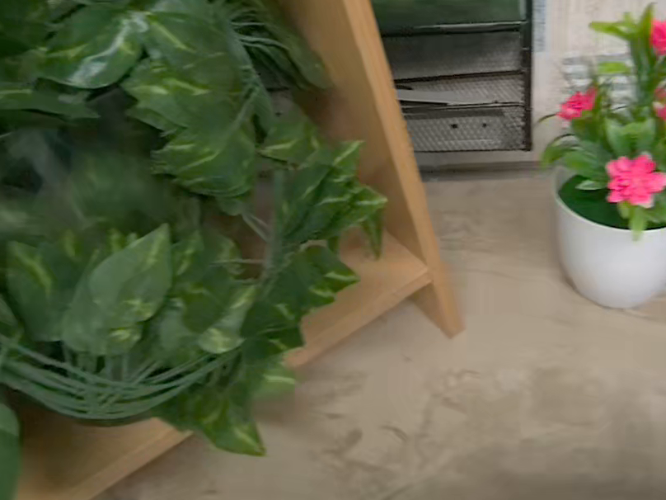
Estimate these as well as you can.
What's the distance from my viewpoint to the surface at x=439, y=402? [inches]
14.9 inches.
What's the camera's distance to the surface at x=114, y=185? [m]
0.266 metres.
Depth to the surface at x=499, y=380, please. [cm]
37.6 centimetres.
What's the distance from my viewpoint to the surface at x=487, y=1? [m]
0.359 metres.
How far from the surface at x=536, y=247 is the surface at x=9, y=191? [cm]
37.5 centimetres.
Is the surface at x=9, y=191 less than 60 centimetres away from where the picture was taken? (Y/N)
Y.
